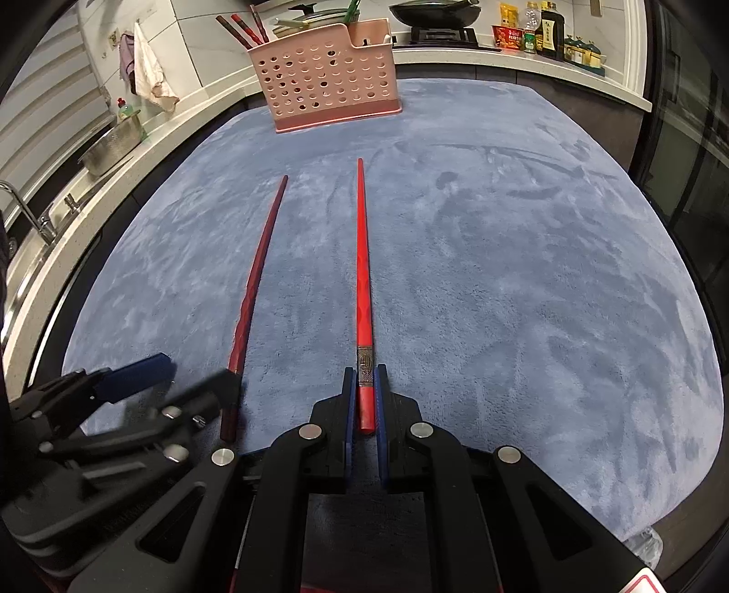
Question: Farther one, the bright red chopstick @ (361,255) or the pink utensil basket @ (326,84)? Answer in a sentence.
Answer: It would be the pink utensil basket.

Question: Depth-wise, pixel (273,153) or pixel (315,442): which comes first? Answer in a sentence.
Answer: Pixel (315,442) is in front.

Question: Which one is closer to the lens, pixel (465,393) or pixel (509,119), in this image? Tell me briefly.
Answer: Pixel (465,393), it seems.

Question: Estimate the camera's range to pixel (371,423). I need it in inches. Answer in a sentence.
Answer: The depth is 4 inches.

